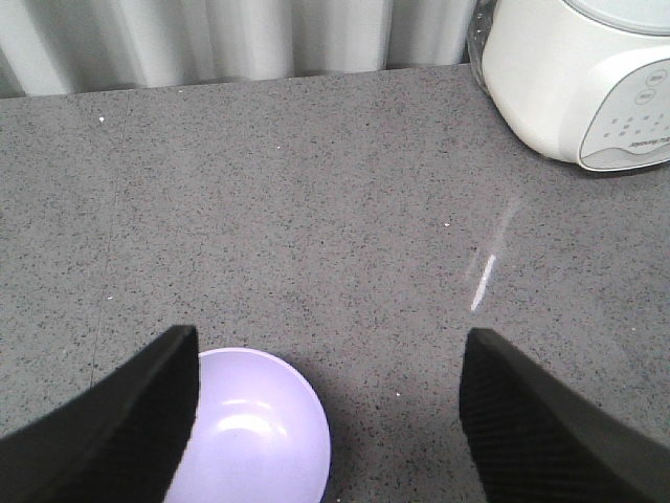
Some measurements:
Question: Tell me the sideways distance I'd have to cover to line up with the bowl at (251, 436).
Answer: 5.7 centimeters left, more or less.

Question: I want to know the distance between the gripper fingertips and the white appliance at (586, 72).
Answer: My estimate: 42.1 centimeters.

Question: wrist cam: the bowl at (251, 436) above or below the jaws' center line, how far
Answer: The bowl at (251, 436) is 19.5 centimeters down.

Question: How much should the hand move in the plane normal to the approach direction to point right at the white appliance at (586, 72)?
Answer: The gripper should go 21.6 centimeters right and 4.0 centimeters up.

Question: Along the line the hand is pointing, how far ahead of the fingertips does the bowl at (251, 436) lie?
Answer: About 19.3 centimeters along the axis.

